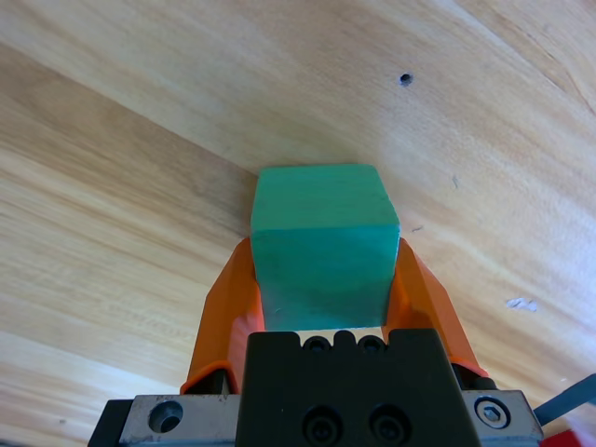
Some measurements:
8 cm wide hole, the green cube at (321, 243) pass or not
Yep

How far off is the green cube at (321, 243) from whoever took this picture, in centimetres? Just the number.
10.2

